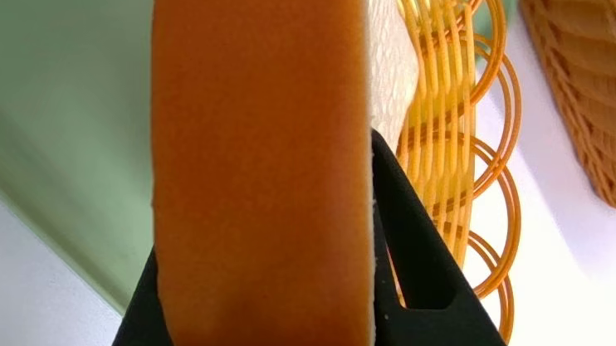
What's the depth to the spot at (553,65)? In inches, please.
Estimated at 13 in.

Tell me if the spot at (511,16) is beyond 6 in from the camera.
Yes

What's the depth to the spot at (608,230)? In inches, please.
The camera is 17 in from the spot at (608,230).

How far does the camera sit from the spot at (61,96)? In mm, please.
The spot at (61,96) sits about 196 mm away.

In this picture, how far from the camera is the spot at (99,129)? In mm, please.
206 mm from the camera.

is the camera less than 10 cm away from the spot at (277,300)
Yes

